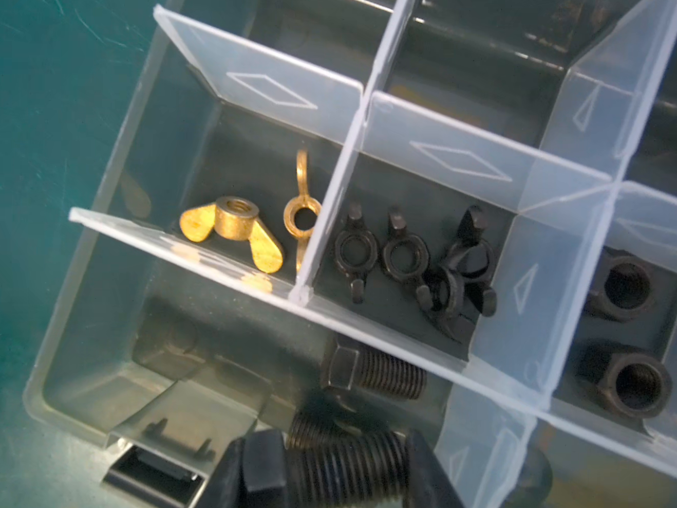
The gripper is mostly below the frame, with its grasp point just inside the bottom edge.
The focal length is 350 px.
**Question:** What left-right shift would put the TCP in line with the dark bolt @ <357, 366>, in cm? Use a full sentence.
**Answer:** In the left-right direction, the dark bolt @ <357, 366> is displaced from the claw by 1.5 cm to the right.

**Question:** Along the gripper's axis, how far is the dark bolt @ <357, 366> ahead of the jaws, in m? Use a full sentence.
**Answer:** For the fingertips to be even with the dark bolt @ <357, 366>, the arm must advance 0.045 m.

